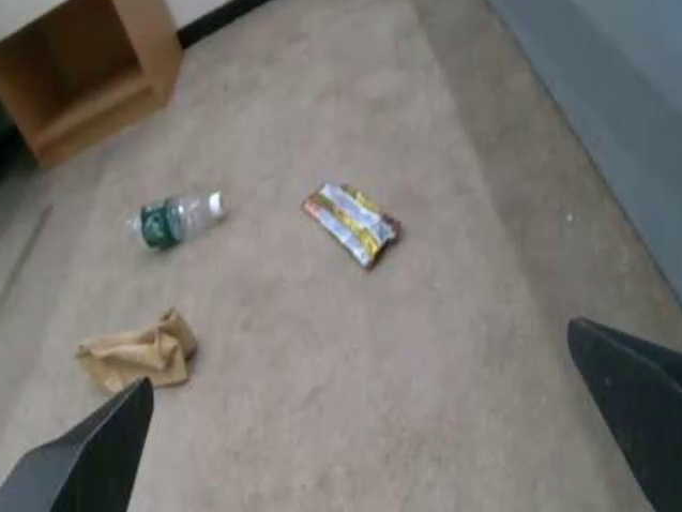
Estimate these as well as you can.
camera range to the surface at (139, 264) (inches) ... 37
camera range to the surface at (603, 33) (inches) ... 18
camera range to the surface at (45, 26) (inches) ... 61
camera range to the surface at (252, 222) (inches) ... 35
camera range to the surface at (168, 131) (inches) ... 50
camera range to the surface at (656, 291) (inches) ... 21
